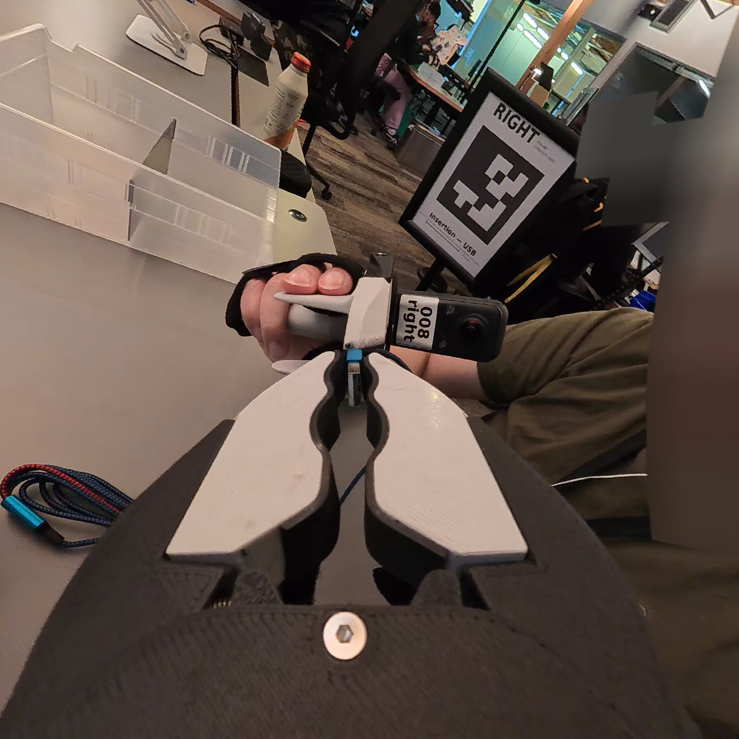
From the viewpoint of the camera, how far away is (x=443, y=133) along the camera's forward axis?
4.45m

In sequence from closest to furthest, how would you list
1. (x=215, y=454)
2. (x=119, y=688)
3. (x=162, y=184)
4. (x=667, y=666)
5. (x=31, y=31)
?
1. (x=119, y=688)
2. (x=215, y=454)
3. (x=667, y=666)
4. (x=162, y=184)
5. (x=31, y=31)

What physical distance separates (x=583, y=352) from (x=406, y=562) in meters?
0.41

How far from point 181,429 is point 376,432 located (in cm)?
26.3

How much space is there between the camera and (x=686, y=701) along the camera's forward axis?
0.802 ft

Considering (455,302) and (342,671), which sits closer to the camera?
(342,671)

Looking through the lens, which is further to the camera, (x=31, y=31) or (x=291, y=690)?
(x=31, y=31)

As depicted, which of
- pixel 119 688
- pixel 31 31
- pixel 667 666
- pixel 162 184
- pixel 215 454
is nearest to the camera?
pixel 119 688

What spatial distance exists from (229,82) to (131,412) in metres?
1.08

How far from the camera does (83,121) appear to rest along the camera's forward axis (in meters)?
0.46

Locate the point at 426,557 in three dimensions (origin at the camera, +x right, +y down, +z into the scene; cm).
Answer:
(1.0, 3.4, 6.4)

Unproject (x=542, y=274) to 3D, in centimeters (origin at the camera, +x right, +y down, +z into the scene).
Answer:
(80.5, -44.1, 175.4)

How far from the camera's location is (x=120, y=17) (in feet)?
2.90

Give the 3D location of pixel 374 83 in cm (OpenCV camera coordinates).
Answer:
(4.7, -307.7, 405.8)

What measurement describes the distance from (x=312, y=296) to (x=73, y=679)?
0.15 meters

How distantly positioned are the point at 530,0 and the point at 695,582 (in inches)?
284.57

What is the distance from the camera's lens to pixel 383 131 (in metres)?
4.42

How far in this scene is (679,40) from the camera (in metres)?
4.85

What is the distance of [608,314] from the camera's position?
41.9cm

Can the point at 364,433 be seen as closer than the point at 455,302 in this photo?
No

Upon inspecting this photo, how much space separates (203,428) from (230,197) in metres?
0.40

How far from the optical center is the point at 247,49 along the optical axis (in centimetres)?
127.2

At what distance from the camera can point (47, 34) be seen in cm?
40.9
